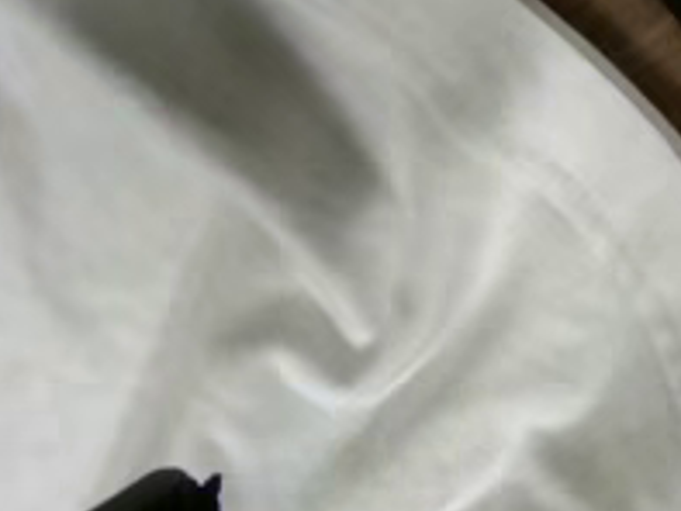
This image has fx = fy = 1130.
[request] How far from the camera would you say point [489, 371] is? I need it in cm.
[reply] 21.3
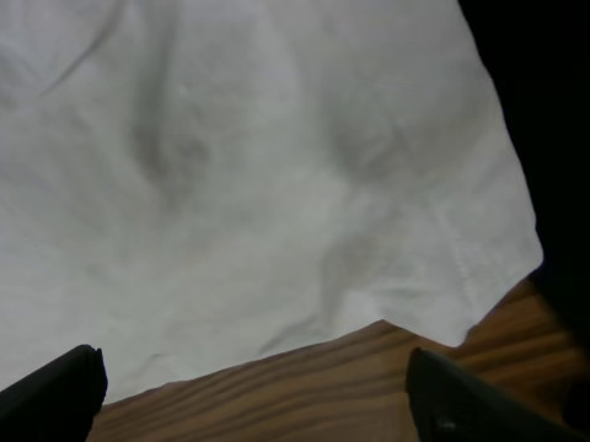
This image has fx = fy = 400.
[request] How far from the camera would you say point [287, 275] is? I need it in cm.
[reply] 15.9
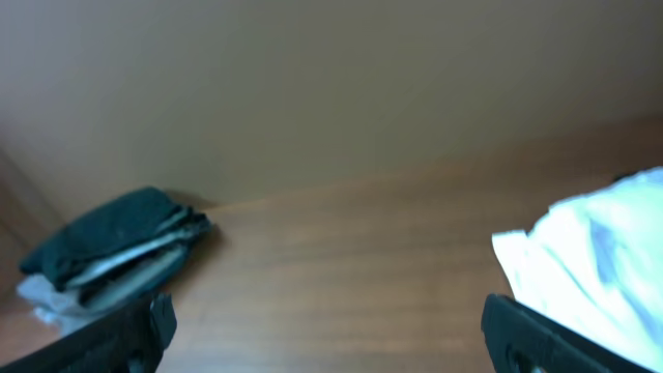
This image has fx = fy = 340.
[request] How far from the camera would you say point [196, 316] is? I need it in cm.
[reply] 50.2
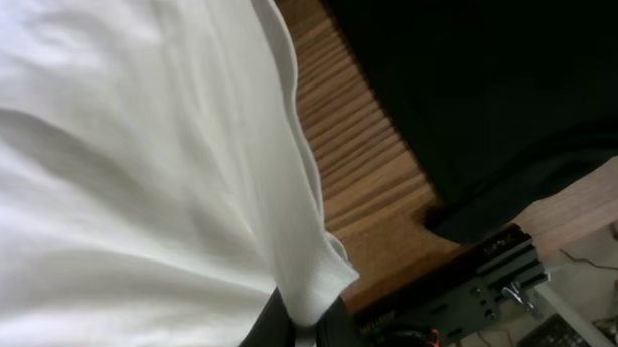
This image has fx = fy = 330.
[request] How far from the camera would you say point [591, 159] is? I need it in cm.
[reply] 24.7
